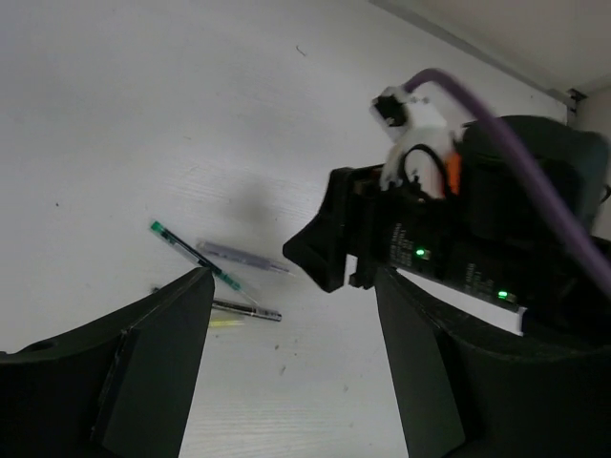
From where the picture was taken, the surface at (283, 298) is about 43.8 cm away.
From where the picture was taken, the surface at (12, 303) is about 32.5 cm away.
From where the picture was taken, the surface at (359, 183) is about 27.2 cm away.
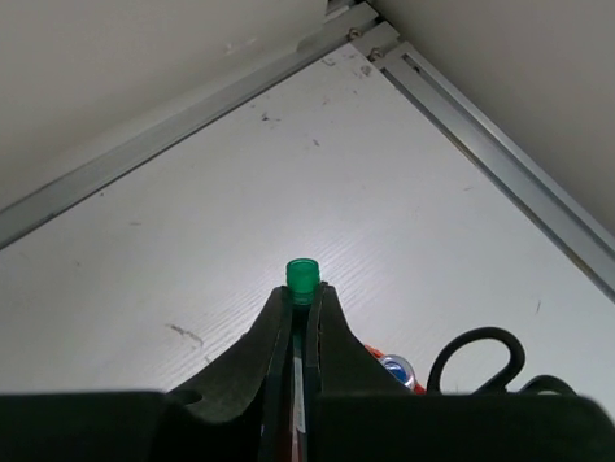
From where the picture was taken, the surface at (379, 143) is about 41.7 cm away.
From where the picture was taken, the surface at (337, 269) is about 37.0 cm away.
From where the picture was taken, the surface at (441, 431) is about 3.2 cm away.
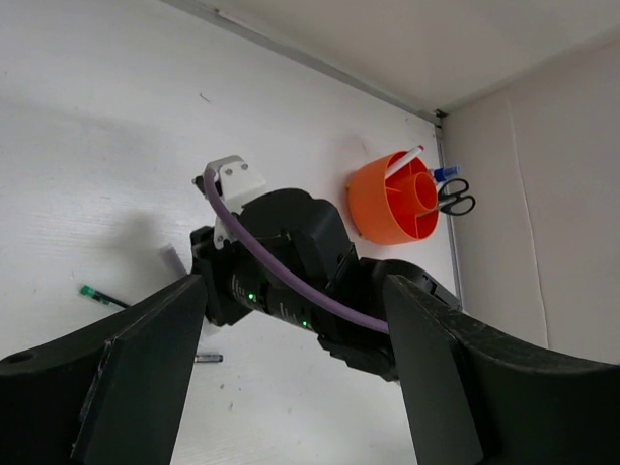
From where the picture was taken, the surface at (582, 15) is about 64.6 cm away.
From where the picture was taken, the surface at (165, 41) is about 50.8 cm away.
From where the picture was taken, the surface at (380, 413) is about 63.5 cm away.
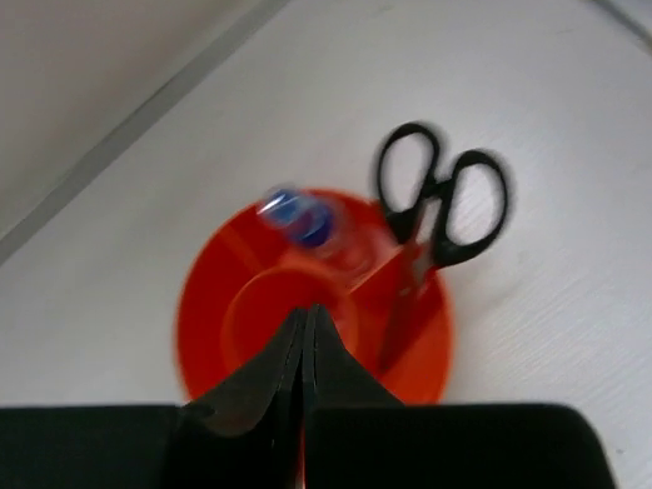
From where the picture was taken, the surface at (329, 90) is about 37.2 cm away.
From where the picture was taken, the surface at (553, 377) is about 30.0 cm away.
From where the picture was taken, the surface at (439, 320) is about 24.3 cm away.
